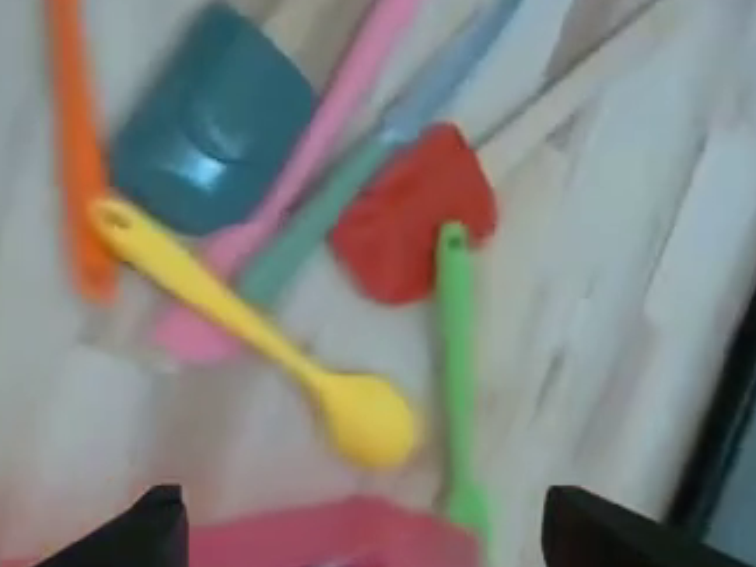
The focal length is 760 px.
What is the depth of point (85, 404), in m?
0.314
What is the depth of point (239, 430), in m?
0.348
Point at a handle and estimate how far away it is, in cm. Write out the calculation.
Position in the image: (278, 264)
Edges: (250, 300), (379, 134)
Size in the image = sqrt((379 - 250)**2 + (300 - 134)**2) = 210 px
Actual size ~ 9.7 cm
Distance = focal length * actual size / size in the image = 760 * 9.7 / 210 = 35.1 cm
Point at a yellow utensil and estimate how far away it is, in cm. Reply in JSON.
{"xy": [365, 409], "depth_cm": 36.7}
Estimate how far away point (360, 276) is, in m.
0.353
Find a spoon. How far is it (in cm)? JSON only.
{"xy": [470, 512], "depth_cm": 41.6}
